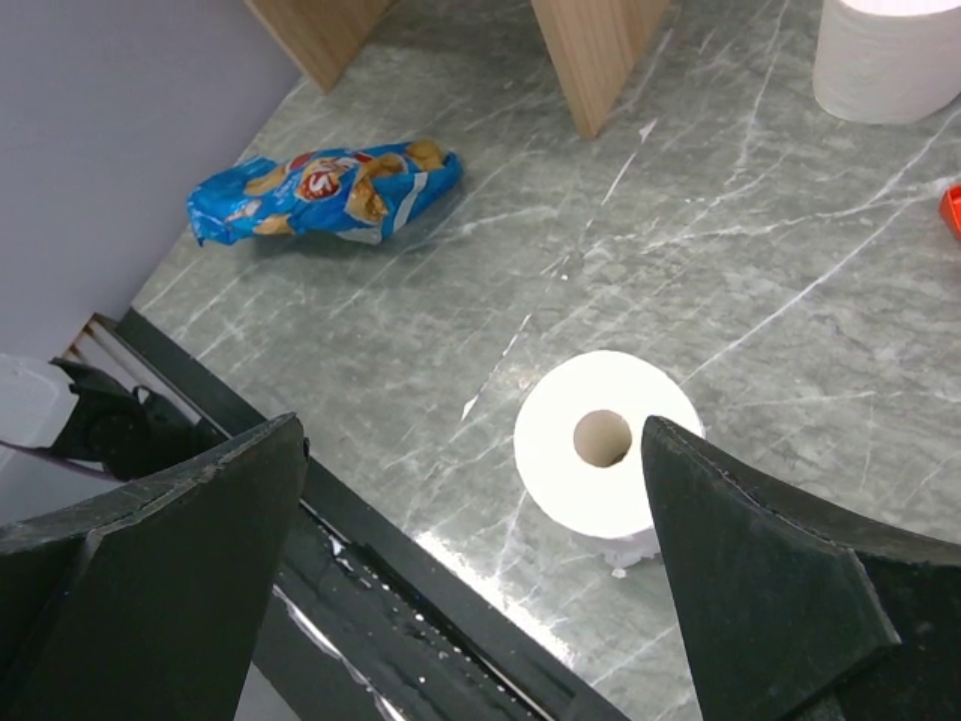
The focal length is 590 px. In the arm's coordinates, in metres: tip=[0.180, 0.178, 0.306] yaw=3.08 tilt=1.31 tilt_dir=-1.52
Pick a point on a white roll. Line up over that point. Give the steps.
White roll: at (578, 428)
Going straight down, the gripper lands at: (629, 531)
Offset right in the picture ≈ -0.026 m
Offset up in the picture ≈ 0.062 m
Picture right, in the arm's axes = (cos(yaw), sin(yaw)) = (cos(3.08), sin(3.08)) = (-0.998, 0.062)
Picture up, in the arm's axes = (-sin(yaw), cos(yaw)) = (-0.062, -0.998)
Move = offset right * picture right + offset up * picture up = -0.026 * (-0.998, 0.062) + 0.062 * (-0.062, -0.998) = (0.022, -0.063) m
New position = tip + move = (0.180, 0.178) + (0.022, -0.063) = (0.202, 0.115) m
Distance to move = sqrt(0.022^2 + (-0.063)^2) = 0.067 m
Lined up before moving (within 0.02 m)? 0.067 >= 0.02, so no
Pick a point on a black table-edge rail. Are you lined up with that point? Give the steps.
Black table-edge rail: at (346, 552)
Going straight down, the gripper lands at: (629, 531)
Offset right in the picture ≈ -0.255 m
Offset up in the picture ≈ 0.006 m (as if seen from straight overhead; perspective puts the point's pixel below the landing spot)
Picture right, in the arm's axes = (cos(yaw), sin(yaw)) = (cos(3.08), sin(3.08)) = (-0.998, 0.062)
Picture up, in the arm's axes = (-sin(yaw), cos(yaw)) = (-0.062, -0.998)
Move = offset right * picture right + offset up * picture up = -0.255 * (-0.998, 0.062) + 0.006 * (-0.062, -0.998) = (0.254, -0.022) m
New position = tip + move = (0.180, 0.178) + (0.254, -0.022) = (0.434, 0.156) m
Distance to move = sqrt(0.254^2 + (-0.022)^2) = 0.255 m
Lined up (within 0.02 m)? 0.255 >= 0.02, so no
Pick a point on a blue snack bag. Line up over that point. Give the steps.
Blue snack bag: at (365, 194)
Going straight down, the gripper lands at: (629, 531)
Offset right in the picture ≈ -0.196 m
Offset up in the picture ≈ 0.281 m
Picture right, in the arm's axes = (cos(yaw), sin(yaw)) = (cos(3.08), sin(3.08)) = (-0.998, 0.062)
Picture up, in the arm's axes = (-sin(yaw), cos(yaw)) = (-0.062, -0.998)
Move = offset right * picture right + offset up * picture up = -0.196 * (-0.998, 0.062) + 0.281 * (-0.062, -0.998) = (0.178, -0.293) m
New position = tip + move = (0.180, 0.178) + (0.178, -0.293) = (0.358, -0.115) m
Distance to move = sqrt(0.178^2 + (-0.293)^2) = 0.343 m
Lined up before moving (within 0.02 m)? 0.343 >= 0.02, so no
